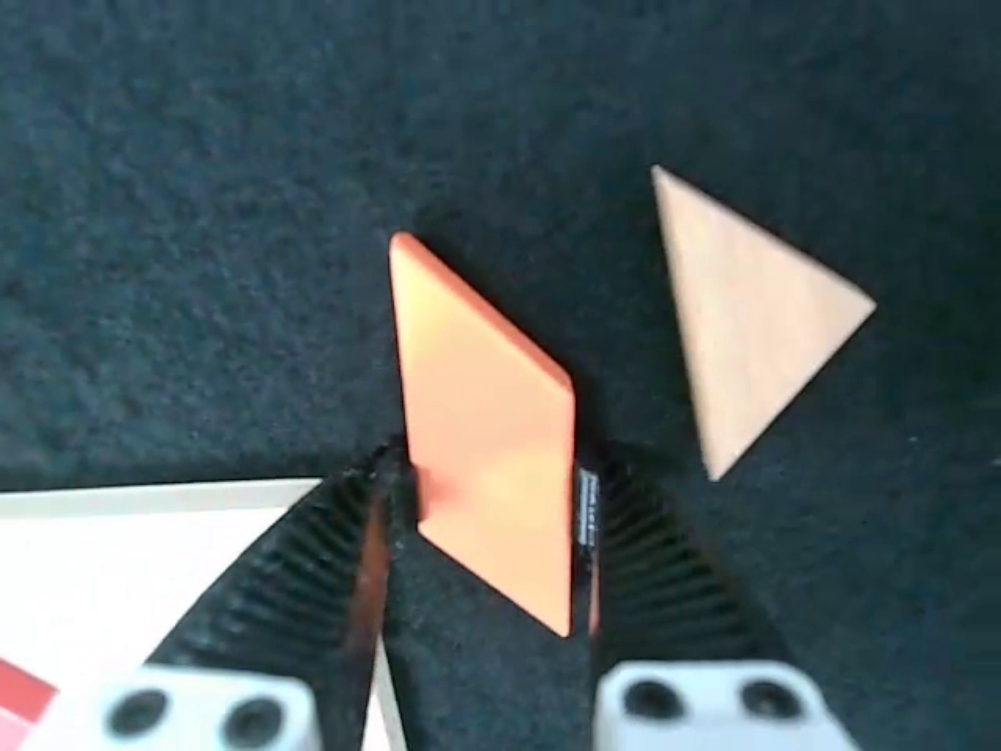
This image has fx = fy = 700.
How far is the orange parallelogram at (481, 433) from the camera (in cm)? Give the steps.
Actual size ~ 2.8 cm
Opposite edges: (406, 441), (574, 424)
Size in the image = sqrt((574 - 406)**2 + (441 - 424)**2) = 169 px
Depth = focal length * actual size / size in the image = 700 * 2.8 / 169 = 11.6 cm
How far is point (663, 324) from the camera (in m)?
0.107
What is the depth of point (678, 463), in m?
0.118
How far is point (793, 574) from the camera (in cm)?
12.9
